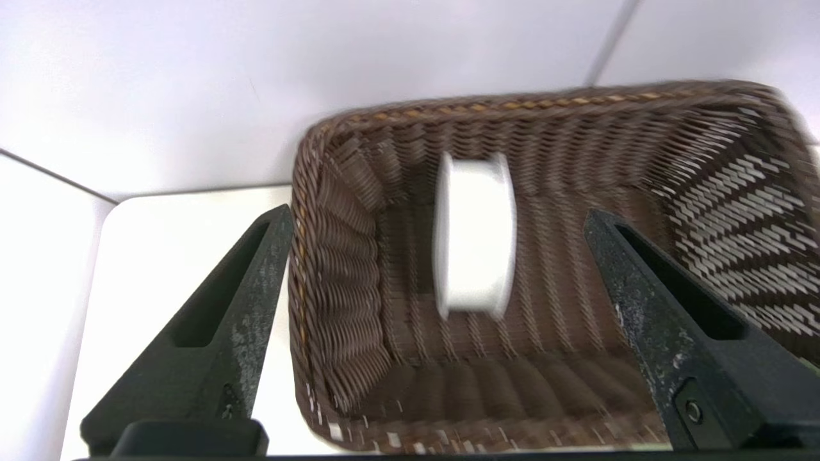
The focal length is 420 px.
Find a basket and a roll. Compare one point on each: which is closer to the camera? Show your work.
Basket: at (334, 289), depth ~ 26.1 cm
Roll: at (475, 243), depth ~ 23.2 cm
Compare the depths: 23.2 < 26.1
Answer: roll
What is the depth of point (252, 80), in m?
0.245
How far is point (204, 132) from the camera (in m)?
0.294
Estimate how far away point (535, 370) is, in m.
0.279
